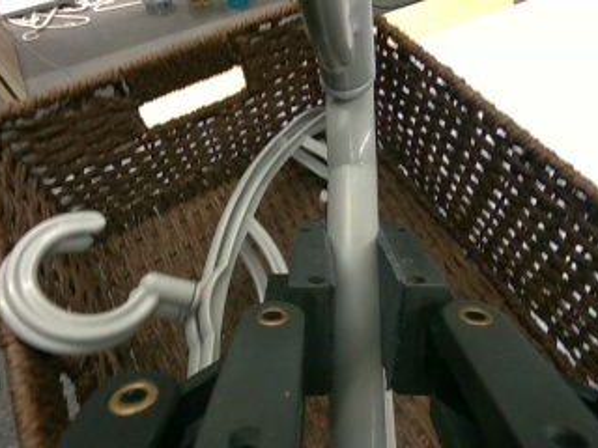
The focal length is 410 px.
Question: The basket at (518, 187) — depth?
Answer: 22.7 cm

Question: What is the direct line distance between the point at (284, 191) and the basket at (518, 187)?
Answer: 17.9 cm

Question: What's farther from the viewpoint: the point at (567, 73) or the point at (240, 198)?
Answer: the point at (567, 73)

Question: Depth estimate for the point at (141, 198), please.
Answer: 33.2 cm

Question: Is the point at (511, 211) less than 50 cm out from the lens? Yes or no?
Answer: yes

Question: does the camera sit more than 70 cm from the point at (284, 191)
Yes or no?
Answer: no

